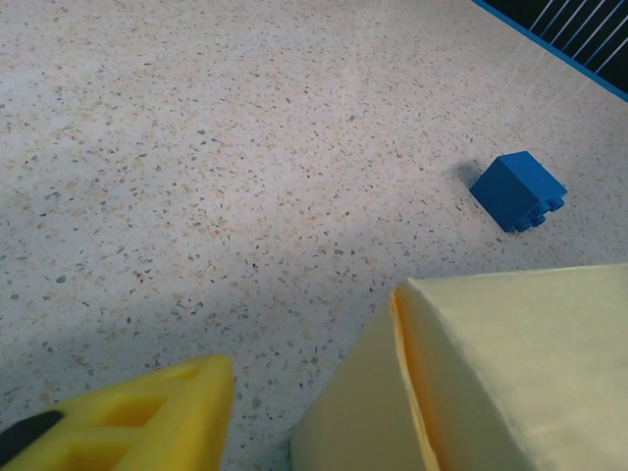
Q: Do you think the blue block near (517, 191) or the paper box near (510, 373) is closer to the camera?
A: The paper box
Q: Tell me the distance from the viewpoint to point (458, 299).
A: Around 63 mm
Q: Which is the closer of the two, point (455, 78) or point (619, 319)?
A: Point (619, 319)
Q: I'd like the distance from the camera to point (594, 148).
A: Around 361 mm
